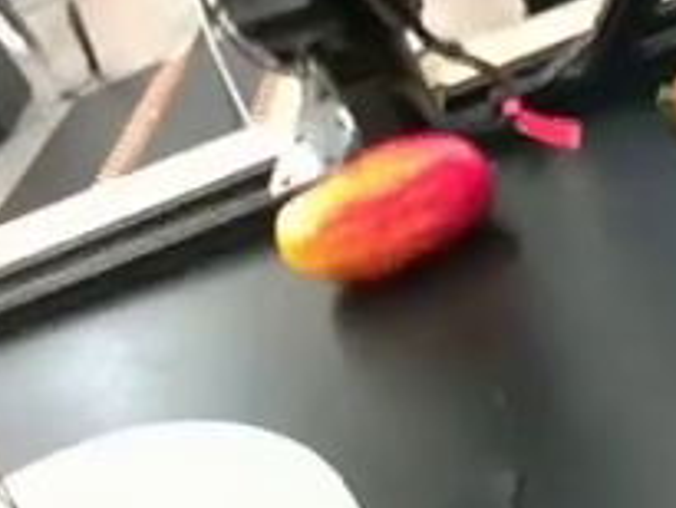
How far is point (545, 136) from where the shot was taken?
607mm

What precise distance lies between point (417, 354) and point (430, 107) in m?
0.22

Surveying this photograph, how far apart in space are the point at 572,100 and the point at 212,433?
0.917 feet

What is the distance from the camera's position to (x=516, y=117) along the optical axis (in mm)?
627

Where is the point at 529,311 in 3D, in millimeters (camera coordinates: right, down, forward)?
(87, 26, 486)

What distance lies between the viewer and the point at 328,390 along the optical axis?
1.698 ft

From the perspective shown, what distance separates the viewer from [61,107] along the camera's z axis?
4372mm

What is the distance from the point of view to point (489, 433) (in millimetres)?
431

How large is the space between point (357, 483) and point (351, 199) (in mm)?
164

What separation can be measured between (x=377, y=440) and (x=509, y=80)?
27.8 cm

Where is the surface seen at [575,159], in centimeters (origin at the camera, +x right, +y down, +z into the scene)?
(12.9, -5.2, 57.8)

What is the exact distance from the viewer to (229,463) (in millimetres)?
504

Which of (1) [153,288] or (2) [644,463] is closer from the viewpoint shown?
(2) [644,463]

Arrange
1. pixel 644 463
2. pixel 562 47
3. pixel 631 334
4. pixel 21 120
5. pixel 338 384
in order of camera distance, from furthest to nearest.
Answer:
pixel 21 120, pixel 562 47, pixel 338 384, pixel 631 334, pixel 644 463

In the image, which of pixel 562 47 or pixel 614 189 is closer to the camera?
pixel 614 189

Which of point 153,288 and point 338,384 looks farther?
point 153,288

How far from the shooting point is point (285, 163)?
71.0 cm

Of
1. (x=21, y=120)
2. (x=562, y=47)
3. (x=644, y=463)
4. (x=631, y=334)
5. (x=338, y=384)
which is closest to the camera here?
(x=644, y=463)

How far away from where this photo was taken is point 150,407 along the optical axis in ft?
1.92

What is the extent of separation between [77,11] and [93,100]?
1040 millimetres

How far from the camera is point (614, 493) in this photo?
1.214 feet

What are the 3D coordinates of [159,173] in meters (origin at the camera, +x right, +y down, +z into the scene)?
(-0.122, -0.057, 0.838)

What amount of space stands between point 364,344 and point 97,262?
0.881 ft
